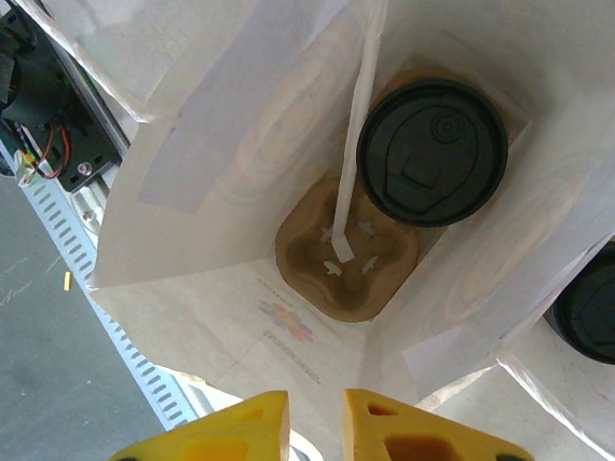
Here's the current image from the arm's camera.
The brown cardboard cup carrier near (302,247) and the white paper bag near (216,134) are 20.2 cm apart.
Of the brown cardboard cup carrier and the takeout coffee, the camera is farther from the brown cardboard cup carrier.
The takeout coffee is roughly 8.6 cm across.
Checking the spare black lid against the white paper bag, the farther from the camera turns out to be the spare black lid.
